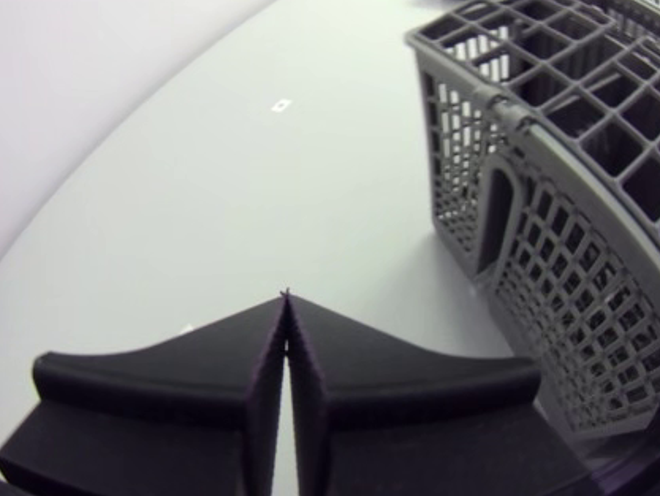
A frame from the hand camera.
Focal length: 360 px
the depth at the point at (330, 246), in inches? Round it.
9
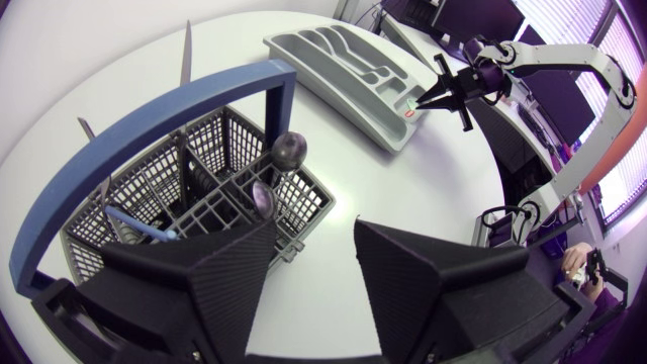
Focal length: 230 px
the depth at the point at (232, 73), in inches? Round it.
4
